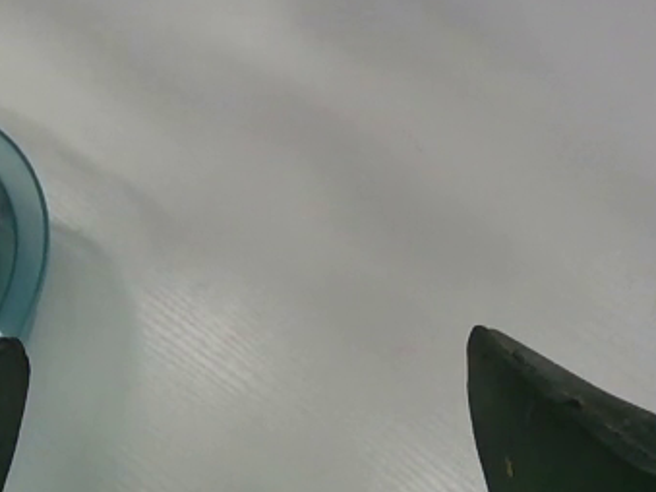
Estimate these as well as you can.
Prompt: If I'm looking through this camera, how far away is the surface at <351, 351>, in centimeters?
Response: About 34.9 cm

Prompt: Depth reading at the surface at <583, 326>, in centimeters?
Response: About 35.2 cm

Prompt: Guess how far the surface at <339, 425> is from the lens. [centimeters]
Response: About 33.7 cm

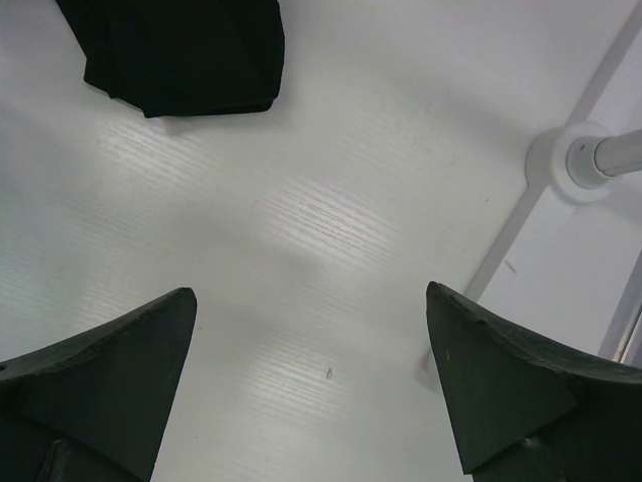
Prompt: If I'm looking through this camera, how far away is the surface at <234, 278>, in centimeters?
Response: About 26.1 cm

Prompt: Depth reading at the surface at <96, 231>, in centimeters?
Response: About 24.7 cm

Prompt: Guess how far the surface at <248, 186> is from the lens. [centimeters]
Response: About 26.0 cm

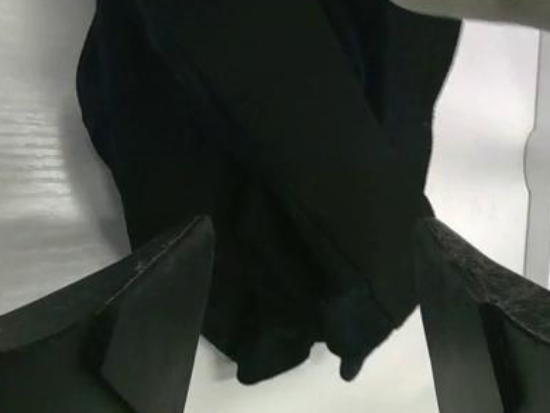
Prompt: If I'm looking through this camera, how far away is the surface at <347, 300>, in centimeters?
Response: About 19.5 cm

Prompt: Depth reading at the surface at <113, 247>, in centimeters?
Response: About 18.6 cm

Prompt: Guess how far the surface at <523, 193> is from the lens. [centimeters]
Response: About 40.2 cm

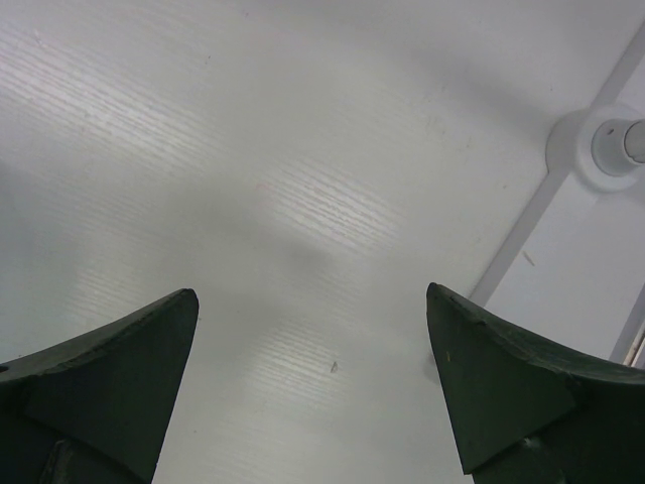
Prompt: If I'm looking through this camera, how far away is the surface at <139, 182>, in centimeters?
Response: About 23.1 cm

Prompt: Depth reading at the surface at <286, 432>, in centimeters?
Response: About 25.9 cm

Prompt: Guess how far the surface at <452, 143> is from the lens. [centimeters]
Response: About 26.0 cm

